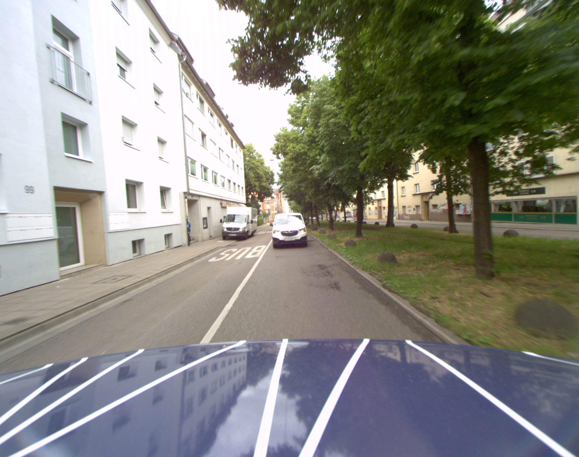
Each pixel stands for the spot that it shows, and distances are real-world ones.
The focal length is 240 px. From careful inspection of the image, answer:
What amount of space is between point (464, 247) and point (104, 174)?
43.4 ft

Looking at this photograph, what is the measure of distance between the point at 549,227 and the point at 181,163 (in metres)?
24.3

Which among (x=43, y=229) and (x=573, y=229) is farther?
(x=573, y=229)

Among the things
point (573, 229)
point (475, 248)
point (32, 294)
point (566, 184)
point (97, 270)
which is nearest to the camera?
point (475, 248)

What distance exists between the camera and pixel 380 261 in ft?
21.3

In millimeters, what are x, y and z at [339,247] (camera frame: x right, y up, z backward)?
(2305, -870, -11309)

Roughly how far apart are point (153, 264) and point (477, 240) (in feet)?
34.1

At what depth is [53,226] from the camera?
6834 millimetres

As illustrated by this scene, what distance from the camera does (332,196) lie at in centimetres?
1828

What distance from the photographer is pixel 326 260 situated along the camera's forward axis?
897cm

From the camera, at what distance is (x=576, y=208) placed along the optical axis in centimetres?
1560

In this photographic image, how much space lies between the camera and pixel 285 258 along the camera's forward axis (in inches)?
384

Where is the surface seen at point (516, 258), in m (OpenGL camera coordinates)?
(5.92, -0.76, -6.41)

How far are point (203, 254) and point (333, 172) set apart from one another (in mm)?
7483

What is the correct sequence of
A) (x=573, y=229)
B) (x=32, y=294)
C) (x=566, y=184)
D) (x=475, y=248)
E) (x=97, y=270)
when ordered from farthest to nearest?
(x=566, y=184) → (x=573, y=229) → (x=97, y=270) → (x=32, y=294) → (x=475, y=248)

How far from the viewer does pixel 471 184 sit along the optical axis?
4271 mm

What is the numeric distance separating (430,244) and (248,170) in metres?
32.2

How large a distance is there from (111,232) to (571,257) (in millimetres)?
14098

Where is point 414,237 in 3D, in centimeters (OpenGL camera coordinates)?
(650, -47, -1263)

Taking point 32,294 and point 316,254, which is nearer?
point 32,294

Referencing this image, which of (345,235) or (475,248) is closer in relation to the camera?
(475,248)

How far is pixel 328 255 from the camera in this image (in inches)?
393

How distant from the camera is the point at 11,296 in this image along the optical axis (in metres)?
5.78
